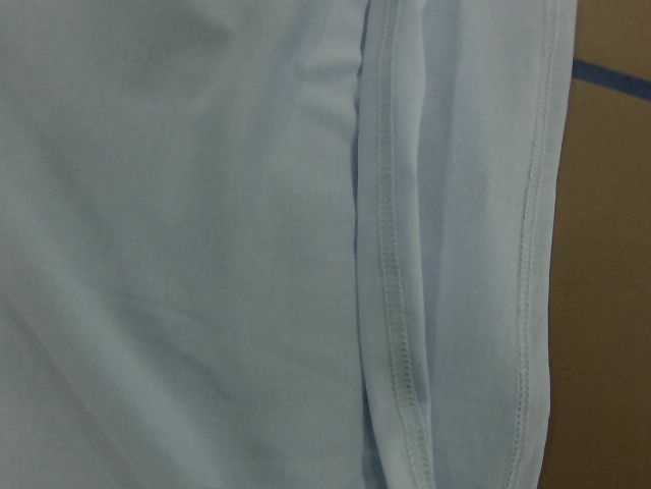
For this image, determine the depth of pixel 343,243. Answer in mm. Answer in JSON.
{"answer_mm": 196}

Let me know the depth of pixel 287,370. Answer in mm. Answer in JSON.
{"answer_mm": 189}

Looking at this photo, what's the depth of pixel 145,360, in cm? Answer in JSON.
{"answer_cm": 18.1}

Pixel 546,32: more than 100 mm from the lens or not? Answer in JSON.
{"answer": true}

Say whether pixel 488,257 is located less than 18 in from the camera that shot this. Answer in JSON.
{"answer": true}

